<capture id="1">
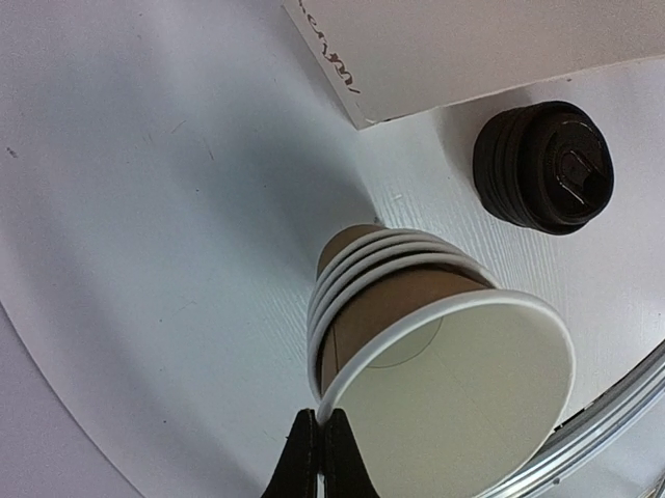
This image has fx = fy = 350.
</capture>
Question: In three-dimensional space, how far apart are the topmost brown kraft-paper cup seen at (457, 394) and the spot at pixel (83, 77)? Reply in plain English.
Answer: Going straight from the topmost brown kraft-paper cup seen at (457, 394) to the spot at pixel (83, 77) covers 0.312 meters.

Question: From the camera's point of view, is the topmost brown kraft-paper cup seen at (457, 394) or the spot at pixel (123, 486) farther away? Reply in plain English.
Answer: Comparing the spot at pixel (123, 486) with the topmost brown kraft-paper cup seen at (457, 394), the object at greater depth is the spot at pixel (123, 486).

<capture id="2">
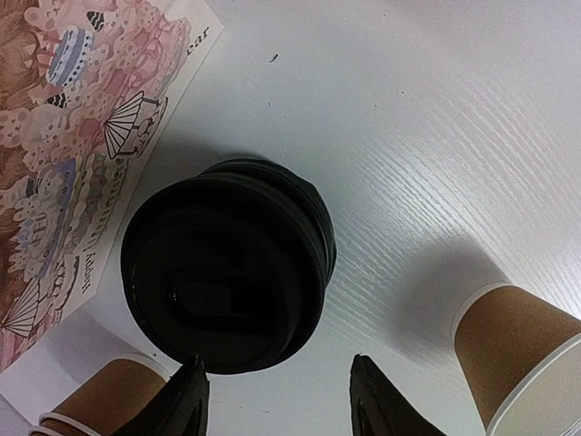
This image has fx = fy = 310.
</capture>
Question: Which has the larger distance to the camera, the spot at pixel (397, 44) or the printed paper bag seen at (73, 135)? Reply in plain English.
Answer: Of the pair the spot at pixel (397, 44) and the printed paper bag seen at (73, 135), the one farther out is the spot at pixel (397, 44).

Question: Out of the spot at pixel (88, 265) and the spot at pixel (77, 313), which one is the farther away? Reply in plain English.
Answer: Comparing how far the spot at pixel (88, 265) and the spot at pixel (77, 313) are from the camera, the farther is the spot at pixel (77, 313).

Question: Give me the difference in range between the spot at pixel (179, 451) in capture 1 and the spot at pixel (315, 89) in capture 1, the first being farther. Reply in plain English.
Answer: With the spot at pixel (315, 89) in capture 1 set to zero depth, the spot at pixel (179, 451) in capture 1 sits at 0.055 meters.

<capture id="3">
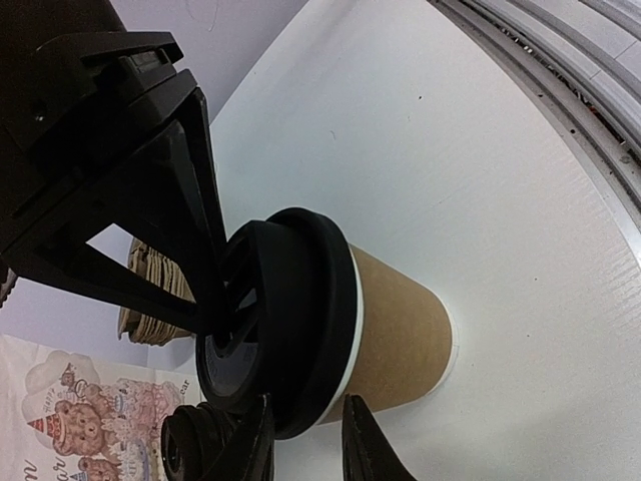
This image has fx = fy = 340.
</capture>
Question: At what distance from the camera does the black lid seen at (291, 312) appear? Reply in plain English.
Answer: Looking through the camera, the black lid seen at (291, 312) is about 0.093 meters away.

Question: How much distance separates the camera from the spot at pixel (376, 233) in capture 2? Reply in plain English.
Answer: The distance from the camera to the spot at pixel (376, 233) in capture 2 comes out to 0.174 meters.

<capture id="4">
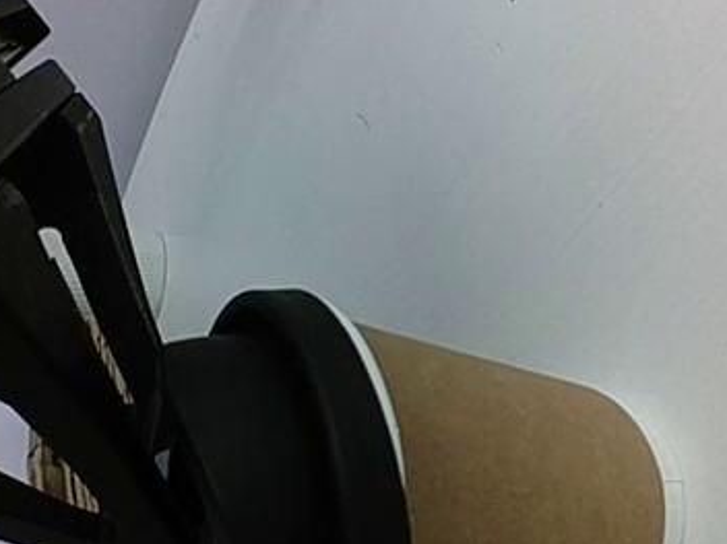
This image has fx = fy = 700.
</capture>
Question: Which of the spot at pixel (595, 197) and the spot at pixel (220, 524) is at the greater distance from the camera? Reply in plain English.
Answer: Between the spot at pixel (595, 197) and the spot at pixel (220, 524), the object deeper in the scene is the spot at pixel (595, 197).

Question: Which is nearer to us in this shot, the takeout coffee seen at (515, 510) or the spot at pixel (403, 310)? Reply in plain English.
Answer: Of the takeout coffee seen at (515, 510) and the spot at pixel (403, 310), the shallower in depth is the takeout coffee seen at (515, 510).

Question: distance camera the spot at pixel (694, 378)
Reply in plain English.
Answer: From the lens, the spot at pixel (694, 378) is about 0.150 meters away.

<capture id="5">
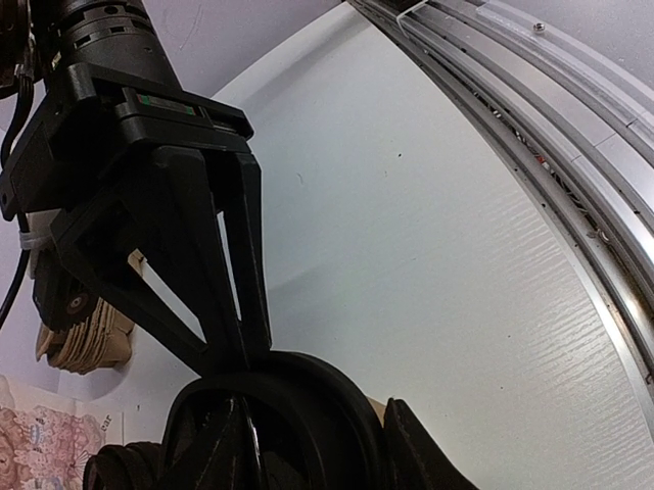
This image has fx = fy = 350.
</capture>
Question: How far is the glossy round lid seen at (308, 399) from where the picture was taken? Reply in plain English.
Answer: The glossy round lid seen at (308, 399) lies at roughly 0.089 meters from the camera.

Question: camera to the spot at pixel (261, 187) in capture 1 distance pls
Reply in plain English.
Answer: Measured from the camera, the spot at pixel (261, 187) in capture 1 is 0.238 meters away.

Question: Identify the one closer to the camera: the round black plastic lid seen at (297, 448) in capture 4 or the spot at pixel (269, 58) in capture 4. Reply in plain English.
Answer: Out of the round black plastic lid seen at (297, 448) in capture 4 and the spot at pixel (269, 58) in capture 4, closest to the camera is the round black plastic lid seen at (297, 448) in capture 4.

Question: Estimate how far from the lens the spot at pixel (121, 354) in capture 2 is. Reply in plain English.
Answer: Along the camera's viewing axis, the spot at pixel (121, 354) in capture 2 is 0.213 meters out.

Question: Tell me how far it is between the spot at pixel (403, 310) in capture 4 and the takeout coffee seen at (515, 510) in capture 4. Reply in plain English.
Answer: The distance of the spot at pixel (403, 310) in capture 4 from the takeout coffee seen at (515, 510) in capture 4 is about 0.152 meters.

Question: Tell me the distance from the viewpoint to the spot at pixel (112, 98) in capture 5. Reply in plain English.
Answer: The range from the camera to the spot at pixel (112, 98) in capture 5 is 0.079 meters.

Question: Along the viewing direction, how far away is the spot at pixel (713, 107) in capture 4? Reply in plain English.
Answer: The scene depth at the spot at pixel (713, 107) in capture 4 is 0.155 meters.

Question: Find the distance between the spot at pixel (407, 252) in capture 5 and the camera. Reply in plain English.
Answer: The spot at pixel (407, 252) in capture 5 sits 0.212 meters from the camera.

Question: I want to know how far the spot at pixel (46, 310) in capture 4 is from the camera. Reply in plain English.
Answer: Looking through the camera, the spot at pixel (46, 310) in capture 4 is about 0.085 meters away.

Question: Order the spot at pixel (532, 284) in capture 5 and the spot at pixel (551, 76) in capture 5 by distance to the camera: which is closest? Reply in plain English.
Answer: Comparing how far the spot at pixel (532, 284) in capture 5 and the spot at pixel (551, 76) in capture 5 are from the camera, the nearer is the spot at pixel (532, 284) in capture 5.

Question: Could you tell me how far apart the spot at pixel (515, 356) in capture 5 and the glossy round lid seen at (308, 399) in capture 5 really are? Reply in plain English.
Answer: Straight-line distance, the spot at pixel (515, 356) in capture 5 to the glossy round lid seen at (308, 399) in capture 5: 0.115 meters.

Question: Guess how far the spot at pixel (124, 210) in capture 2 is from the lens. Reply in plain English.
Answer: The z-distance from the camera to the spot at pixel (124, 210) in capture 2 is 0.180 meters.

